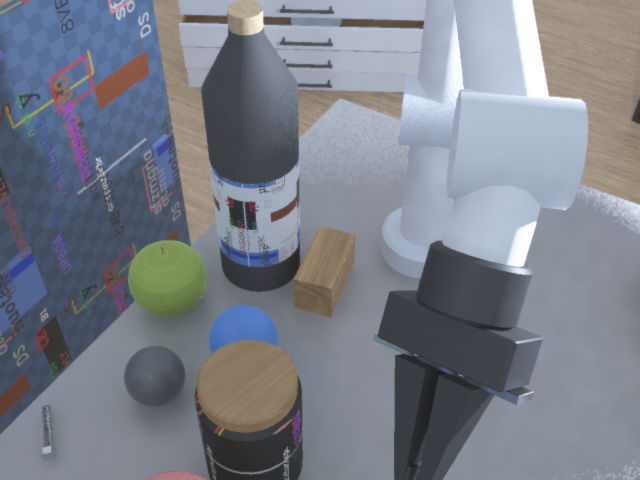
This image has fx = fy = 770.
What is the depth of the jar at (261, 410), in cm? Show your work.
Real size ≈ 8.1 cm
Edge pixels: (196, 410), (301, 410)
Apparent size = 301 - 196 = 105 px
Distance from the camera = focal length · real size / apparent size = 770 · 8.1 / 105 = 59.4 cm
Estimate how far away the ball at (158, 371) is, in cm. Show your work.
Real size ≈ 5.5 cm
Edge pixels: (133, 398), (176, 354)
Apparent size = √((176 - 133)² + (398 - 354)²) = 62 px
Distance from the camera = focal length · real size / apparent size = 770 · 5.5 / 62 = 68.3 cm
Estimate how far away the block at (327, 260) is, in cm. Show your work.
Real size ≈ 9.3 cm
Edge pixels: (307, 310), (340, 231)
Apparent size = √((340 - 307)² + (310 - 231)²) = 86 px
Distance from the camera = focal length · real size / apparent size = 770 · 9.3 / 86 = 83.3 cm
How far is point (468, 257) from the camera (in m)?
0.471
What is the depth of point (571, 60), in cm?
265.6
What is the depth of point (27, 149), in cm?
107.2
